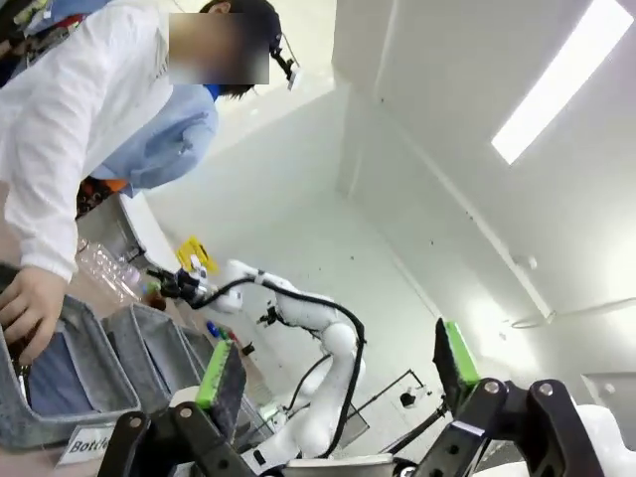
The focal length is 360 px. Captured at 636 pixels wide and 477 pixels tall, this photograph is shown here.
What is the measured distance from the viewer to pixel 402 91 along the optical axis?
2.16m

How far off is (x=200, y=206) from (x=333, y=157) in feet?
4.38

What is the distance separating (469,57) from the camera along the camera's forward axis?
150.0 cm

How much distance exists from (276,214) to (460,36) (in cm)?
265.5

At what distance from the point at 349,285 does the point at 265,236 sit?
104.0 cm

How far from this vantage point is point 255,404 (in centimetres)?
215.8

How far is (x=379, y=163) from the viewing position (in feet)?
9.84

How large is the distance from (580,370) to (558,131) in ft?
5.46

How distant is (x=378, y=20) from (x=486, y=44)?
762 millimetres

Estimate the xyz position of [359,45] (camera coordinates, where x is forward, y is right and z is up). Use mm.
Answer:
(2153, 274, 1336)

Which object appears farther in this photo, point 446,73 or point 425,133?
point 425,133

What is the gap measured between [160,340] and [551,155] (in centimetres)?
175.4

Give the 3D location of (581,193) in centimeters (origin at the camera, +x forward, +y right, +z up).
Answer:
(135.4, 123.6, 23.7)

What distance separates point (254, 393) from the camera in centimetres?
241.2

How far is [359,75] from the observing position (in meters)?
2.39

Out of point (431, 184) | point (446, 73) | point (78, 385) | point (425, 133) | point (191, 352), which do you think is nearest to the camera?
point (78, 385)

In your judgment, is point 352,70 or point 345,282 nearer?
point 352,70

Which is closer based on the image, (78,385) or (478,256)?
(78,385)

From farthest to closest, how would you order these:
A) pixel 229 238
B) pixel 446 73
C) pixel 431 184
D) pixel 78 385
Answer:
pixel 229 238
pixel 431 184
pixel 446 73
pixel 78 385

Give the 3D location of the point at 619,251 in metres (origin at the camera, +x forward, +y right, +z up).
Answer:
(1.278, 1.437, -0.039)

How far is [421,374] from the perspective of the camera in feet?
11.37

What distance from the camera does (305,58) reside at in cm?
227.9

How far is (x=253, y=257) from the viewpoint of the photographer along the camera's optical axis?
3.79m
